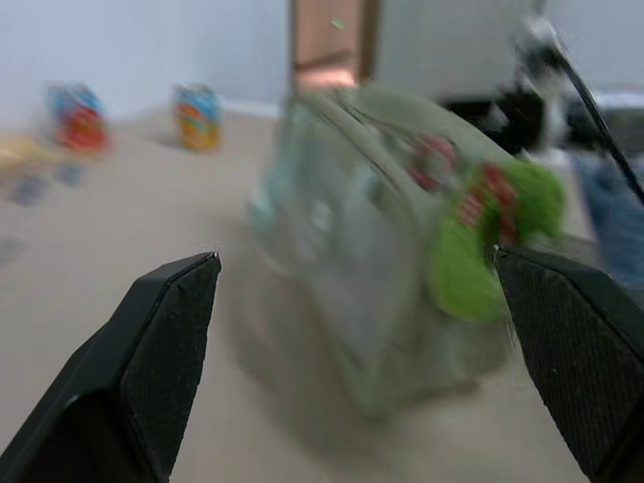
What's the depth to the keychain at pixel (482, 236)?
16.7cm

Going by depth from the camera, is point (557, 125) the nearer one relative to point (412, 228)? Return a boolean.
false

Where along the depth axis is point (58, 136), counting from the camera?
55.8cm

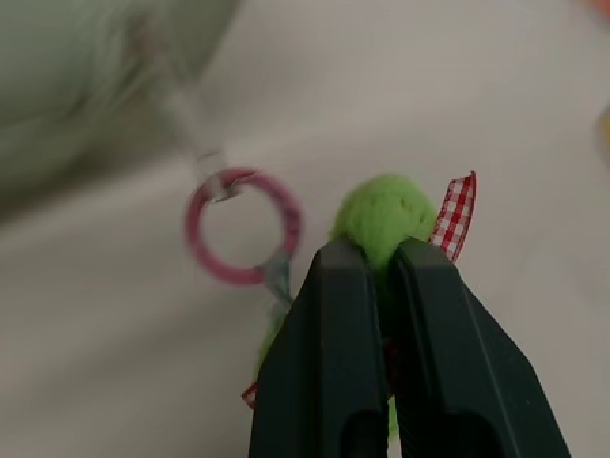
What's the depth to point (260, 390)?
6.6cm

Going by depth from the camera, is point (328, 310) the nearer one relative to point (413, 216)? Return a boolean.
true

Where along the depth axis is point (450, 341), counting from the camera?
6.7cm

